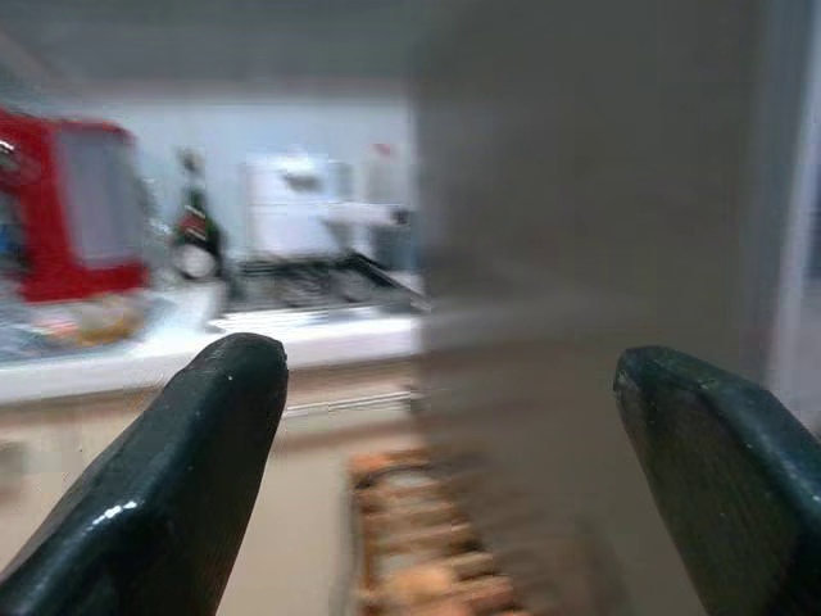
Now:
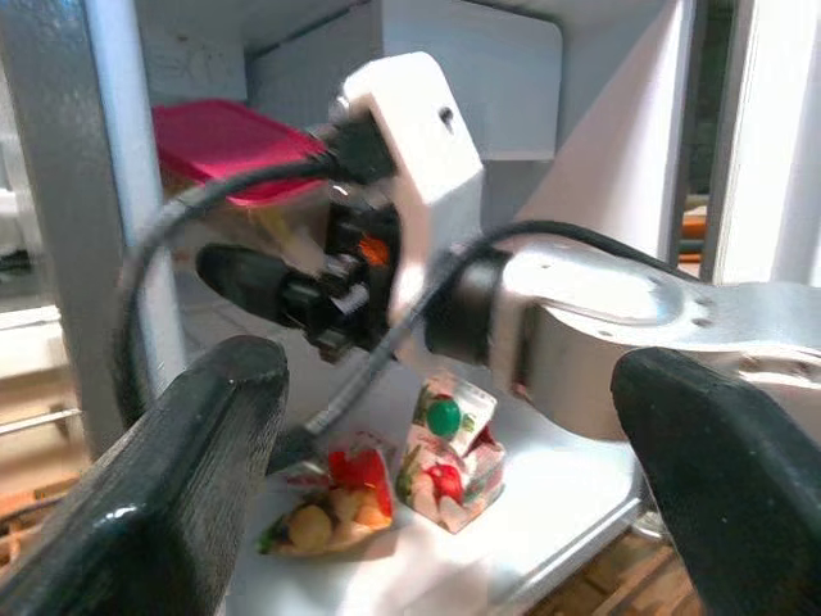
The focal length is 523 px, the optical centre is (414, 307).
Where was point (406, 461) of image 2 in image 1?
hidden
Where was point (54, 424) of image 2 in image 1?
[404, 403]
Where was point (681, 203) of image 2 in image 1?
out of view
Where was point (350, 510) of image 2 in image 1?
hidden
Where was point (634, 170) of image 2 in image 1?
out of view
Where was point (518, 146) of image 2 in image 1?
out of view
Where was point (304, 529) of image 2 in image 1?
hidden
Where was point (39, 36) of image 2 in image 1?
[775, 99]
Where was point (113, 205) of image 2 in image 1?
[777, 222]
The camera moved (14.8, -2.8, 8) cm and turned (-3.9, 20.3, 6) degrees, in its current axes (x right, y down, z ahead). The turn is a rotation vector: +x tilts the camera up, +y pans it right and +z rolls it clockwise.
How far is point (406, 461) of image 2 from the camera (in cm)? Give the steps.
Same point in image 1: hidden, so can't triangulate
Depth by eye ≈ 42.1 cm
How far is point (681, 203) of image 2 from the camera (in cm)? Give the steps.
Same point in image 1: out of view, so can't triangulate
Depth by eye ≈ 38.3 cm
